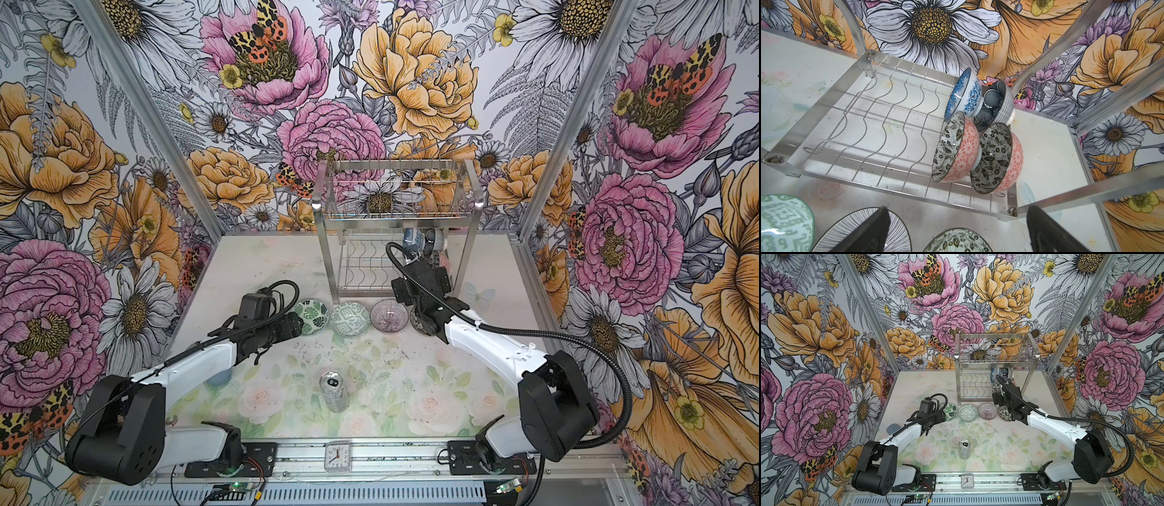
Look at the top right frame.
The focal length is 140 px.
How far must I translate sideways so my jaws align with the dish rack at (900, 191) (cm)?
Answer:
left 10.5
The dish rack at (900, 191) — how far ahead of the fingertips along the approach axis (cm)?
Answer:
12.8
